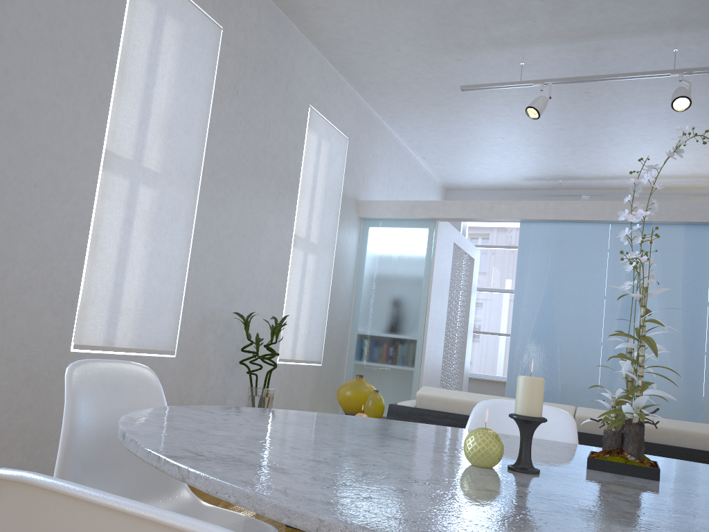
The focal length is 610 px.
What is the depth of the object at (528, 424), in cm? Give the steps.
Opposite edges: (533, 377), (520, 472)
Actual size ≈ 15.2 cm
Size in the image = √((533 - 520)² + (472 - 377)²) = 96 px
Depth = focal length × actual size / size in the image = 610 × 15.2 / 96 = 96.6 cm
